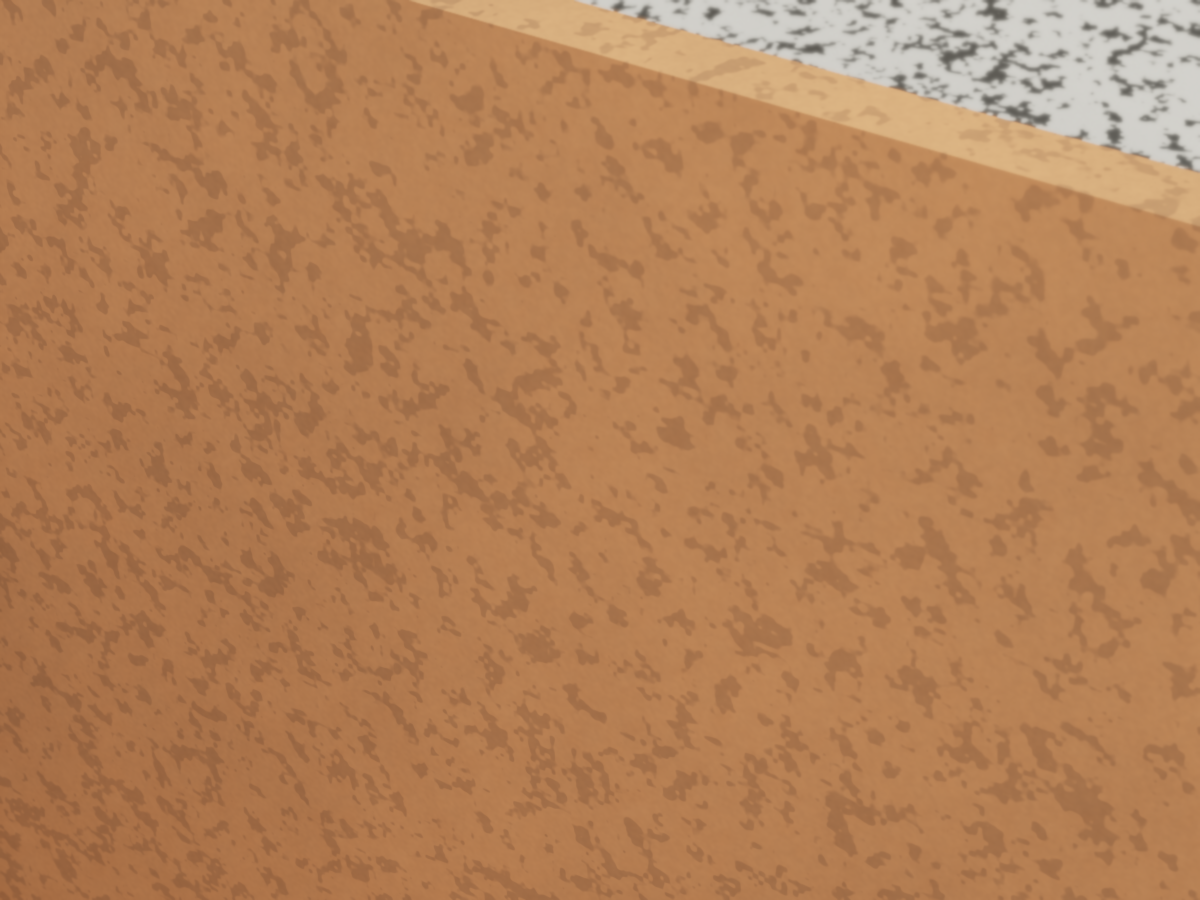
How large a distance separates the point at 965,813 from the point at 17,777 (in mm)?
147

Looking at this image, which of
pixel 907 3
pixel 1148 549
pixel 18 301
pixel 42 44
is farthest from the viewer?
pixel 907 3

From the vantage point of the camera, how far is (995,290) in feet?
0.72

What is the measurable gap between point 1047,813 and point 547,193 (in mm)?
73

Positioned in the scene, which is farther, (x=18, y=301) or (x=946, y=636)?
(x=18, y=301)

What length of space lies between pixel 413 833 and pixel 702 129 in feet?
0.36

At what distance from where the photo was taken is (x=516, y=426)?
0.854ft

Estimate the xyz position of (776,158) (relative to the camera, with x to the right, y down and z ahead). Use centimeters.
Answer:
(1.5, -2.5, 22.5)

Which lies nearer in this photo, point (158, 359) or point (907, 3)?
point (158, 359)

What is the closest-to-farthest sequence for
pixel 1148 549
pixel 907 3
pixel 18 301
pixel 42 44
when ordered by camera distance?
pixel 1148 549, pixel 42 44, pixel 18 301, pixel 907 3

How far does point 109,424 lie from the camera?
298 millimetres

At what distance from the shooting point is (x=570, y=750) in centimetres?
28.2

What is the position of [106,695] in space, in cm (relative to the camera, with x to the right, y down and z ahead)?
(-6.0, 3.0, 32.7)

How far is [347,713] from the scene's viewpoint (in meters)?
0.30

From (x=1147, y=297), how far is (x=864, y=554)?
1.69 inches

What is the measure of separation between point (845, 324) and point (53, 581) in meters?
0.13

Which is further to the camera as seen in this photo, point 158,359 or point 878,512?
point 158,359

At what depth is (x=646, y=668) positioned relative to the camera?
0.27 m

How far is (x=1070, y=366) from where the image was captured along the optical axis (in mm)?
219

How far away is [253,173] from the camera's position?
263mm

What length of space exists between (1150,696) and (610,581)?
0.06 meters

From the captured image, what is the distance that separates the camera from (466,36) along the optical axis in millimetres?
238

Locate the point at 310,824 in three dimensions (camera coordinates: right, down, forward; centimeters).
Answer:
(-3.4, 4.4, 31.6)
